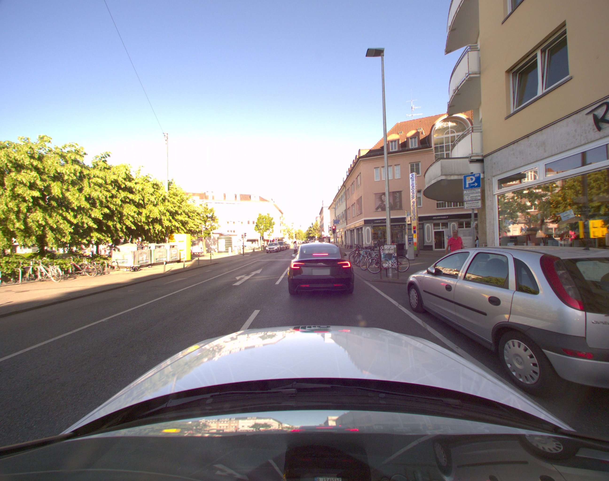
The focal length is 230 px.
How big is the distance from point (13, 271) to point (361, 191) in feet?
90.7

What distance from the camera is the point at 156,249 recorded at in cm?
1611

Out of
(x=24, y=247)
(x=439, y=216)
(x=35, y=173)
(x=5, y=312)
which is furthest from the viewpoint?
(x=439, y=216)

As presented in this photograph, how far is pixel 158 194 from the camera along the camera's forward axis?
58.4 feet

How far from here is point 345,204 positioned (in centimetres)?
4058

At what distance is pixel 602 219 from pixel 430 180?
517 centimetres

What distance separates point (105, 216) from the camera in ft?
45.2

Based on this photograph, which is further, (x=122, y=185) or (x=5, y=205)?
(x=122, y=185)

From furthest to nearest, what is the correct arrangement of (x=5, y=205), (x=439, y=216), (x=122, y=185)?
(x=439, y=216) → (x=122, y=185) → (x=5, y=205)

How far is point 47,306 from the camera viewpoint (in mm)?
6591

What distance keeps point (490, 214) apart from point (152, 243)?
2169 cm

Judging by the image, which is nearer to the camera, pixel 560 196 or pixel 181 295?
pixel 181 295

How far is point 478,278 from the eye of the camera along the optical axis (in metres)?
3.10

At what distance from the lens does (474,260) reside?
10.4 feet

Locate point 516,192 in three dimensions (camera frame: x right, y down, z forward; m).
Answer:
(7.50, -1.66, 8.24)

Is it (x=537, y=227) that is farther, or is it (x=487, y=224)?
(x=487, y=224)

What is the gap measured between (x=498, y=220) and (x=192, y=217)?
2281cm

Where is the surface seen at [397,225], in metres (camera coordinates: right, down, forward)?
(10.26, -1.59, 26.32)

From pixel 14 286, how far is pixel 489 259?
1569 centimetres

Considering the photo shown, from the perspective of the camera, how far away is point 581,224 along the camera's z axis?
5.88 metres

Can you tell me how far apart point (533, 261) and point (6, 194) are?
16849 millimetres

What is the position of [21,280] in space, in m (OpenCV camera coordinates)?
(-12.57, 1.79, 9.97)

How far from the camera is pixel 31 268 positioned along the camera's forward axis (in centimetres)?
1017
